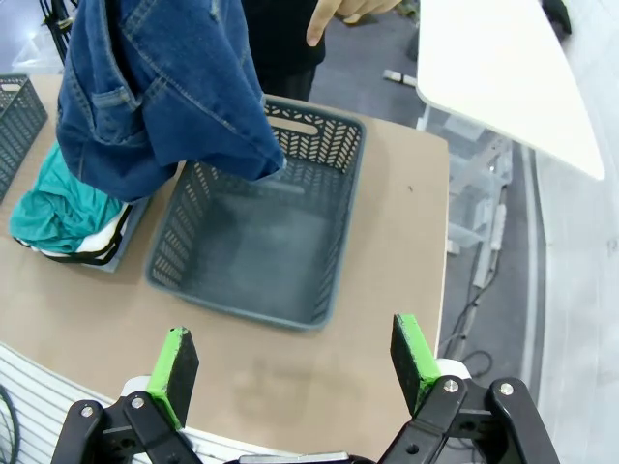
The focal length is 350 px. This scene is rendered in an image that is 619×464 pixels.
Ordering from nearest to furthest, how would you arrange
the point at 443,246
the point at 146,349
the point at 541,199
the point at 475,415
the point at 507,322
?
the point at 475,415
the point at 146,349
the point at 443,246
the point at 507,322
the point at 541,199

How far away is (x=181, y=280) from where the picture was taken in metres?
0.49

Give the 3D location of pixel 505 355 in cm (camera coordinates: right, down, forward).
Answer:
(91.3, 53.6, 140.6)

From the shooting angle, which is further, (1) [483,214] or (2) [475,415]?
(1) [483,214]

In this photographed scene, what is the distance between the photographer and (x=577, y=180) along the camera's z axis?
137.7 centimetres

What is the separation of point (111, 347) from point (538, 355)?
1698 mm

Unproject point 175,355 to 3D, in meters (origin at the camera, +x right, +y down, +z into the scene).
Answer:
(-0.046, 0.040, 0.112)

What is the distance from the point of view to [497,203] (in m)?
1.66

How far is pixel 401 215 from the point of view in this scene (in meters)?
0.58

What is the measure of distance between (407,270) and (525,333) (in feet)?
4.37

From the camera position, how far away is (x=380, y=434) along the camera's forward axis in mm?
451

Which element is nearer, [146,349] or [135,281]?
[146,349]

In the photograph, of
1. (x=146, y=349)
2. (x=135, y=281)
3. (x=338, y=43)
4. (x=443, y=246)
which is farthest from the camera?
(x=338, y=43)

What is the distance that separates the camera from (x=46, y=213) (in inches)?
17.78

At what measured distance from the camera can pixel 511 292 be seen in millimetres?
1524

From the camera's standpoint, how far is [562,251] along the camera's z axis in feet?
4.65

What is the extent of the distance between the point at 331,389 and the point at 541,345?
4.723ft

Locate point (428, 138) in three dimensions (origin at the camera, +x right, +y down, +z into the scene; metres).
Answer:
(0.237, -0.200, 0.651)

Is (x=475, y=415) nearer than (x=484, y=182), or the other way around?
(x=475, y=415)

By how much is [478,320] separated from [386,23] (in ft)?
6.75

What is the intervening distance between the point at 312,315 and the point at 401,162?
0.32m

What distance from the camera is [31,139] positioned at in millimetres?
561

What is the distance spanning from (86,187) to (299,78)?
60.4cm
